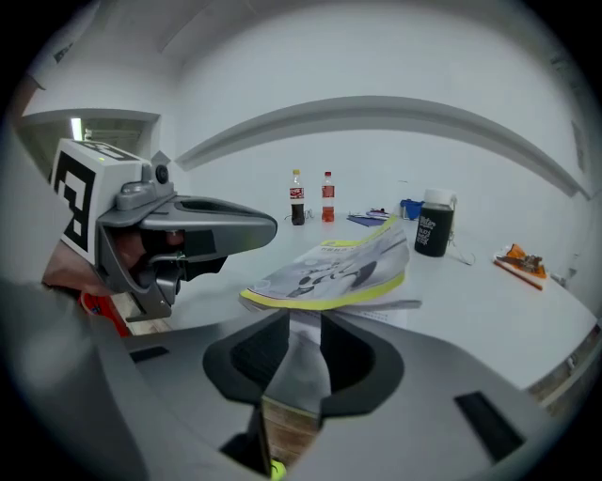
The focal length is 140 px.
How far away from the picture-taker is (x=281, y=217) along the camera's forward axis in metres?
1.179

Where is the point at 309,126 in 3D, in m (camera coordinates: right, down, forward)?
(0.052, -0.849, 0.883)

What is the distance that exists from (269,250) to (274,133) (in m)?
1.082

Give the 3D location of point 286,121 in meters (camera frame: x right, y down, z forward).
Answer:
(-0.129, -0.939, 0.920)

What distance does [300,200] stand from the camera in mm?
618

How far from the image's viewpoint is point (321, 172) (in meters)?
0.966

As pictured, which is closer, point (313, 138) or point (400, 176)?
point (400, 176)

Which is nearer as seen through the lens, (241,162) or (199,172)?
(241,162)

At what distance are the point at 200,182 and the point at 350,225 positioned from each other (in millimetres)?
1753

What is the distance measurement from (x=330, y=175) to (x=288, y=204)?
53.5cm

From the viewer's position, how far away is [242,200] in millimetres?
1272

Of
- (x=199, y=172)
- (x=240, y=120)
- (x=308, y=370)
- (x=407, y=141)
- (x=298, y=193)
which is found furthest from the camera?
(x=199, y=172)

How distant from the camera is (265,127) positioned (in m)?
0.984

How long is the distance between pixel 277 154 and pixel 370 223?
2.937ft

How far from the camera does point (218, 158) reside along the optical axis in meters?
1.230

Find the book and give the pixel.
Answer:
[343, 267]

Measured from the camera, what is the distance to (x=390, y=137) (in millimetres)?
733

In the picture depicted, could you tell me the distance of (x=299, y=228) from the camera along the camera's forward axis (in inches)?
23.94
